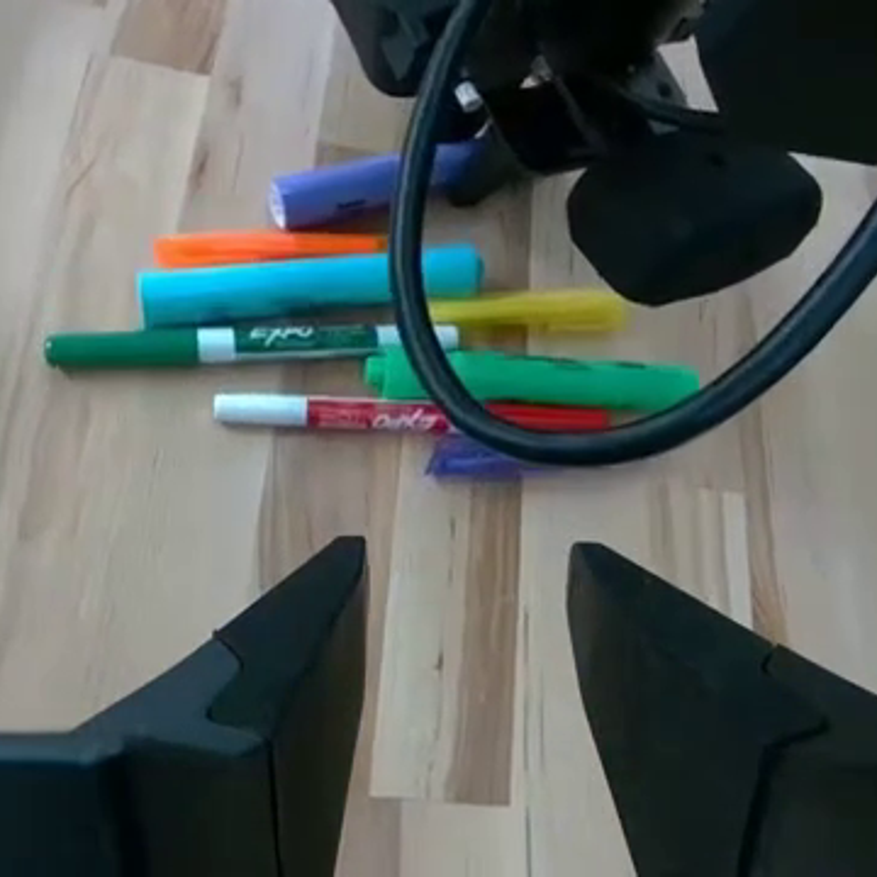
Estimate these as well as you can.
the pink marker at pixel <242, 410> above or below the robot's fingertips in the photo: above
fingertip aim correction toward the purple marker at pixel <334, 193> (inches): left by 1.5 / up by 1.7
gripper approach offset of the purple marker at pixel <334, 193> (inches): 7.8
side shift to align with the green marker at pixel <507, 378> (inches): right by 0.9
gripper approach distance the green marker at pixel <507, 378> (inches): 6.7
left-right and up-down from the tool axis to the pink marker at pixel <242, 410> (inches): left by 2.6 / down by 0.9
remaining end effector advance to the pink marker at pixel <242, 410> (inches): 5.9
